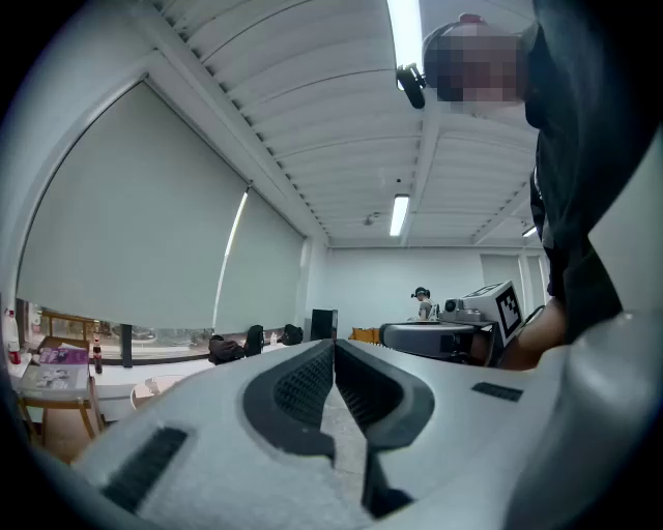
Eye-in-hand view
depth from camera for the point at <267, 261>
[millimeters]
2279 mm
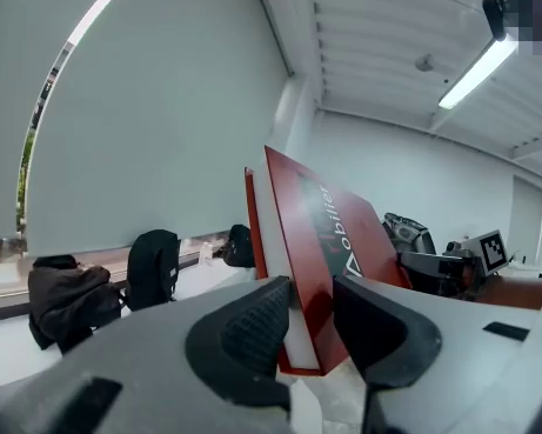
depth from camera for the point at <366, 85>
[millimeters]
1830 mm
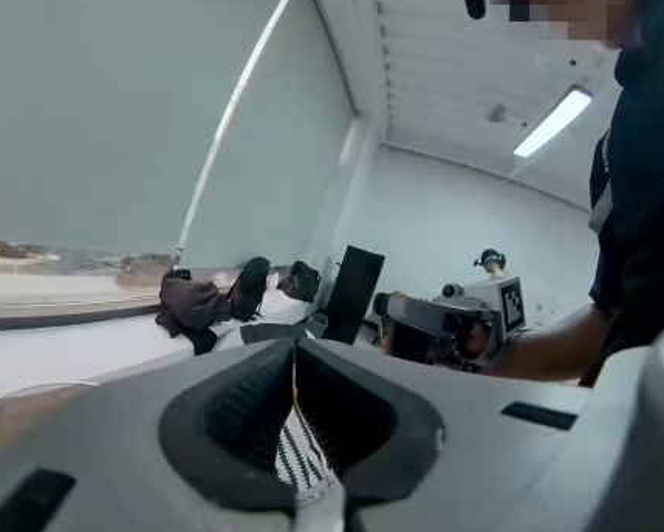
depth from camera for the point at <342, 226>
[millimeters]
2774 mm
